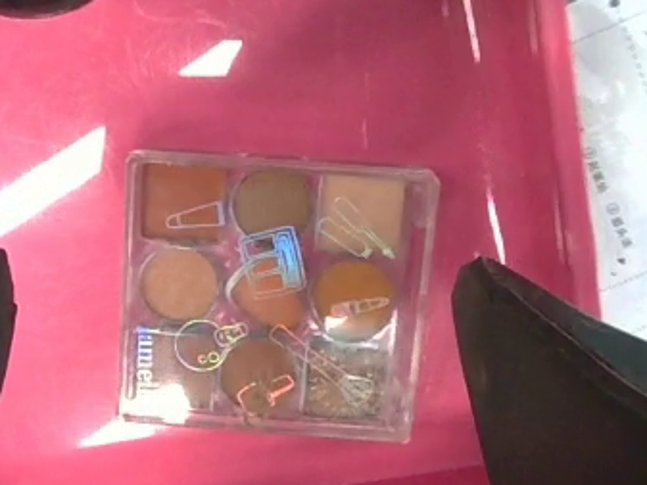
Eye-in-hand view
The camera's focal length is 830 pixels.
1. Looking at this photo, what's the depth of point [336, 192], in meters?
0.195 meters
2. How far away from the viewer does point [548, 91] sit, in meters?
0.166 meters
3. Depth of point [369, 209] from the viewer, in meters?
0.197 meters
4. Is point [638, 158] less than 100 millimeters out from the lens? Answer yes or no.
No
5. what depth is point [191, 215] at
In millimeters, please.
194 millimeters
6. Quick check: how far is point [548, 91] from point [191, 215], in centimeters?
8.4 centimeters
